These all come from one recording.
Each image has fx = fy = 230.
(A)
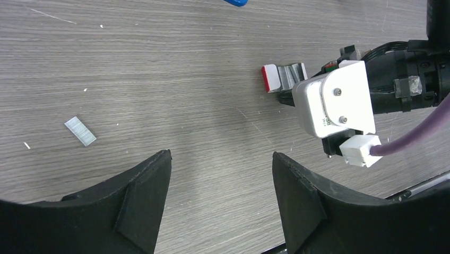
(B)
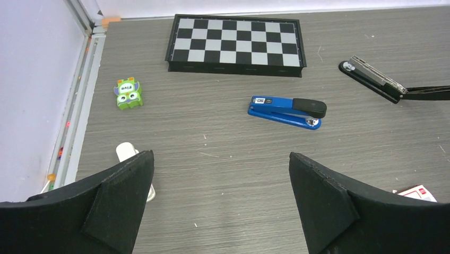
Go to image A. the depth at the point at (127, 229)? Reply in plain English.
Depth: 83 millimeters.
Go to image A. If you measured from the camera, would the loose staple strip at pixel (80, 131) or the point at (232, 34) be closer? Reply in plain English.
The loose staple strip at pixel (80, 131).
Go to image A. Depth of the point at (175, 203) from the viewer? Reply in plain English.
I'd say 247 millimeters.
